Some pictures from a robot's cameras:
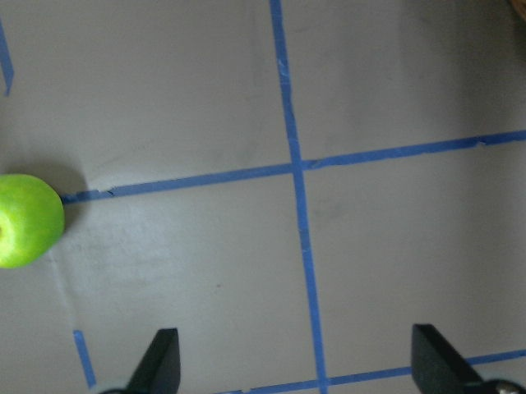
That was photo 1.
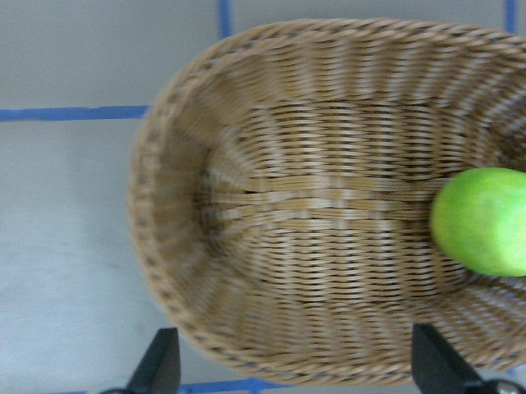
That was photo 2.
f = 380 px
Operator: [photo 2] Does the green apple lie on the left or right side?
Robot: right
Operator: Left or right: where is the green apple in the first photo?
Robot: left
